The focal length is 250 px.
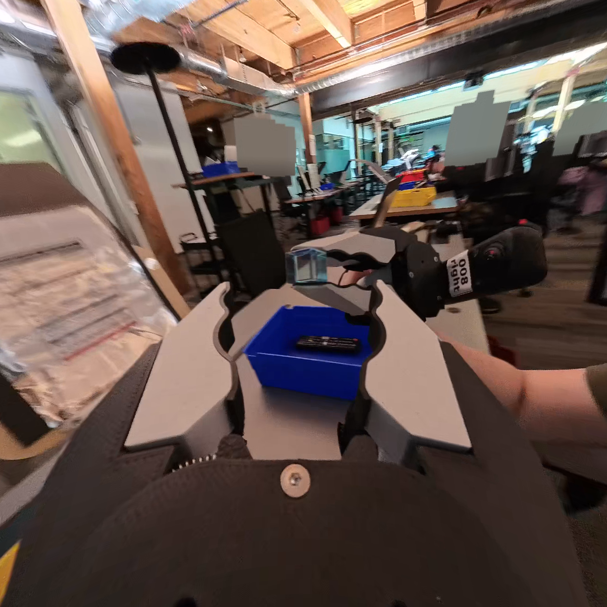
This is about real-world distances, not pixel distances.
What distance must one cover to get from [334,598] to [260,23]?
6423 mm

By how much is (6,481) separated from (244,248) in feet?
3.319

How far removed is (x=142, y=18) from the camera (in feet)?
11.218

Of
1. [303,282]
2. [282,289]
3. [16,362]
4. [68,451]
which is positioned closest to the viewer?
[68,451]

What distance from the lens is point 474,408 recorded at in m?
0.067

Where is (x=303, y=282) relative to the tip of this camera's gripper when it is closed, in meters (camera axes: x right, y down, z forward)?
(0.001, -0.002, 0.043)

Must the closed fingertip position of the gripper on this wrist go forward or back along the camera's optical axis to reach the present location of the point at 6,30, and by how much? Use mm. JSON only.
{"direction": "forward", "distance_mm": 1841}

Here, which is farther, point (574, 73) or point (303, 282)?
point (574, 73)

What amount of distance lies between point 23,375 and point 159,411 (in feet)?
1.506

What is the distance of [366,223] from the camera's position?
80.89 inches

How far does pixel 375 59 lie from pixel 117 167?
16.296ft

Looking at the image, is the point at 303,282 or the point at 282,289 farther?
the point at 282,289

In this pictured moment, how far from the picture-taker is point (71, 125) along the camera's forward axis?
11.829ft

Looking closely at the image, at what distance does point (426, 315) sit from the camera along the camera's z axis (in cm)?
24.5

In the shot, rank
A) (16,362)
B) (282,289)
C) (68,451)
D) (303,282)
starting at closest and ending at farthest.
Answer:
1. (68,451)
2. (303,282)
3. (16,362)
4. (282,289)

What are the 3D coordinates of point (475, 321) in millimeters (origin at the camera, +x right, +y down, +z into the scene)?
(458, 47, 676)

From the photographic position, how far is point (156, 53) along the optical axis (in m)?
1.536

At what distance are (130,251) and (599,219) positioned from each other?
5.131 metres

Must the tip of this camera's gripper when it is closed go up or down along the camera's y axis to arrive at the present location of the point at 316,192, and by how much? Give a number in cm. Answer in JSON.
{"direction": "up", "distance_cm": 213.7}

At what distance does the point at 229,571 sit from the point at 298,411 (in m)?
0.493

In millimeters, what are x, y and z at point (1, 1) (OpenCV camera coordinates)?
(-2255, -2255, 1901)

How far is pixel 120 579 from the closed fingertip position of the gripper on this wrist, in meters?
0.130

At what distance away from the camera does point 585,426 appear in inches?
12.39

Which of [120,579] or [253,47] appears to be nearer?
[120,579]

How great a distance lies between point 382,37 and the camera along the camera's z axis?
4.559 metres

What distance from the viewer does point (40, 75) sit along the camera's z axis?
2882 mm

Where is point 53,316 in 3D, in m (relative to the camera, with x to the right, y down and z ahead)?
(-0.385, 0.021, 0.392)
